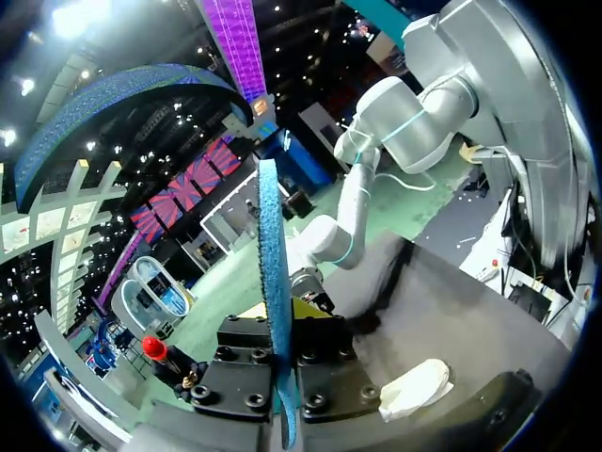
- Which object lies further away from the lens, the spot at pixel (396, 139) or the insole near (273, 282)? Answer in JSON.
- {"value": "spot at pixel (396, 139)"}
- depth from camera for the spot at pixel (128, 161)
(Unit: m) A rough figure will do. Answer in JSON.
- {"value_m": 4.30}
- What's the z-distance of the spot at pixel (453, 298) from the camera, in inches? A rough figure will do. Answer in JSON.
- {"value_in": 15}
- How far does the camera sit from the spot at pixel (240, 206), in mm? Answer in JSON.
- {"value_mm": 7108}
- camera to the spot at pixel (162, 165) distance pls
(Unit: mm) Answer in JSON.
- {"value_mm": 5823}
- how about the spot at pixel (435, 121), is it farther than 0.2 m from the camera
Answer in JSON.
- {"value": true}
